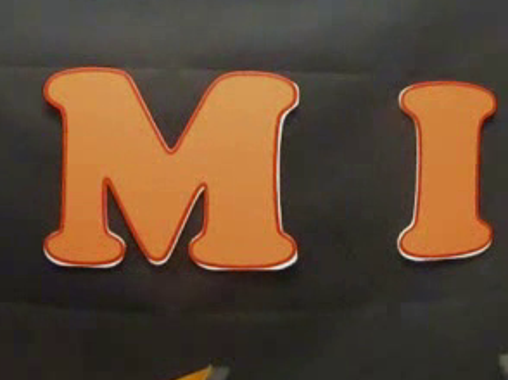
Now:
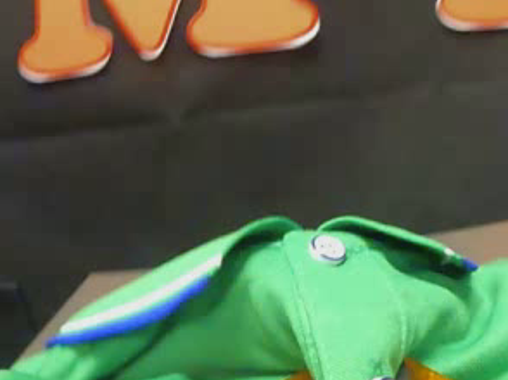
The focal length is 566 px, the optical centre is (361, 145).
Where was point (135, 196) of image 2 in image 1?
[137, 363]
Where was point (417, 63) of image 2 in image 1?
[376, 284]
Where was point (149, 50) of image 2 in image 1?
[156, 259]
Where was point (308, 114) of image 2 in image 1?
[280, 319]
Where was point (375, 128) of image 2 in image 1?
[332, 333]
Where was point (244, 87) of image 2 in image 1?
[231, 293]
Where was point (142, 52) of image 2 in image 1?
[150, 259]
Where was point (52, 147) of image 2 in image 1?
[74, 317]
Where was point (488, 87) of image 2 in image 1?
[426, 304]
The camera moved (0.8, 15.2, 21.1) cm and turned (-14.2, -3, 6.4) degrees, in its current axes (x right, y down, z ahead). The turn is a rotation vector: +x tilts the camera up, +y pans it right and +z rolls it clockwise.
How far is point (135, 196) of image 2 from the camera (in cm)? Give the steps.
Same point in image 1: (137, 363)
Lens distortion: too large to triangulate
Depth by eye ≈ 67.4 cm
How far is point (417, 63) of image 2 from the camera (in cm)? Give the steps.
Same point in image 1: (376, 284)
Lens distortion: too large to triangulate
Depth by eye ≈ 74.1 cm
